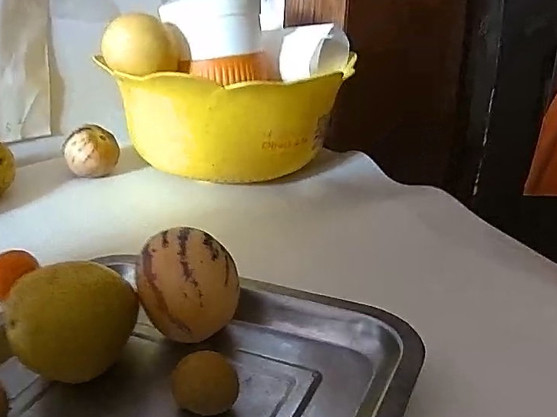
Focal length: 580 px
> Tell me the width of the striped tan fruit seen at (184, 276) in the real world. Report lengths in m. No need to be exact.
0.05m.
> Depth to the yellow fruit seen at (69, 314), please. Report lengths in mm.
237mm.
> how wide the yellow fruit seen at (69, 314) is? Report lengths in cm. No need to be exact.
6cm.
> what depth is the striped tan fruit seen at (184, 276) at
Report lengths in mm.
262mm.
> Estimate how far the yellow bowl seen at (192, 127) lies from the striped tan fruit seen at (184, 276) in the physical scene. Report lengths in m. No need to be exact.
0.19m.
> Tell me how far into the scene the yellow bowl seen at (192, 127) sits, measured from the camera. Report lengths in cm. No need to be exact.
42cm.
